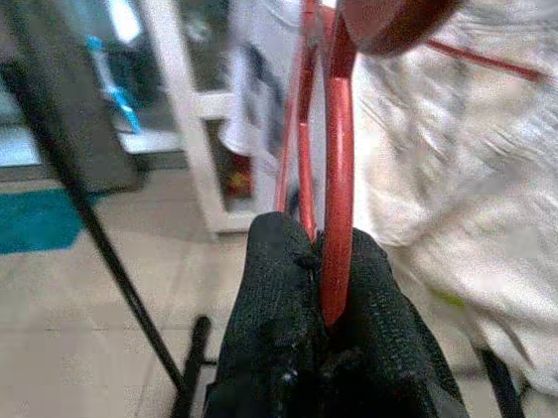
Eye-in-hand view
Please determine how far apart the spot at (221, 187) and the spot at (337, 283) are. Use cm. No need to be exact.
I'd say 106 centimetres.

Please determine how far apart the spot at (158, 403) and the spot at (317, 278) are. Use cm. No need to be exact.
I'd say 95 centimetres.

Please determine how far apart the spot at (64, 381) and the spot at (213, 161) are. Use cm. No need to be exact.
I'd say 62 centimetres.

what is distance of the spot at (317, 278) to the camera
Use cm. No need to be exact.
Maybe 7 centimetres.

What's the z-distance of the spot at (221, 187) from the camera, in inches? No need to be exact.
It's 44 inches away.

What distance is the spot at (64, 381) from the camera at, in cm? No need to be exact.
Maybe 93 centimetres.

